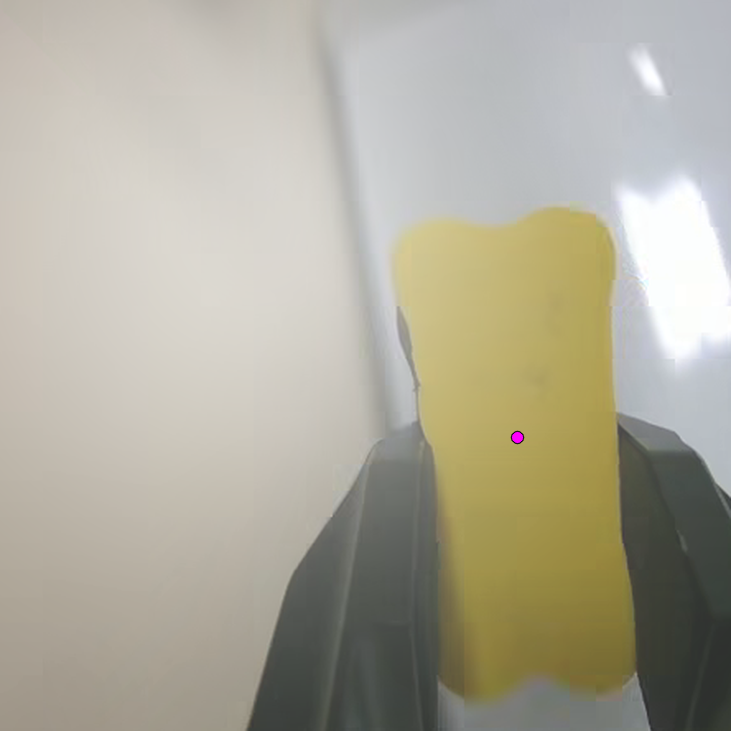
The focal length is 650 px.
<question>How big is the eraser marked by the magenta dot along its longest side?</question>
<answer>6.1 centimetres.</answer>
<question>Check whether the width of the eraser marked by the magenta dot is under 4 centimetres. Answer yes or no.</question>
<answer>Yes.</answer>
